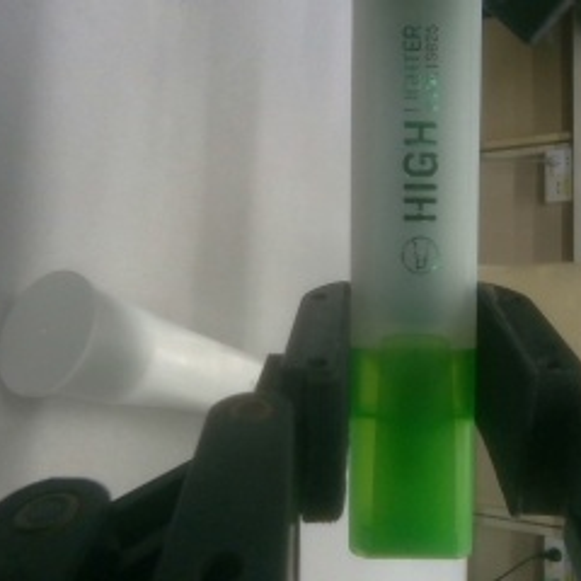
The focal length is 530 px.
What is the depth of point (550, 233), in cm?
151.5
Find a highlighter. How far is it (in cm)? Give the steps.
Location: (417, 35)
Edge pixels: (353, 279), (476, 279)
Size in pixels = 476 - 353 = 123 px
Real size: about 1.9 cm
Distance from the camera = focal length * real size / size in pixels = 530 * 1.9 / 123 = 8.2 cm
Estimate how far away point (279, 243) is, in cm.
21.5
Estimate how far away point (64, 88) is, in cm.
12.9
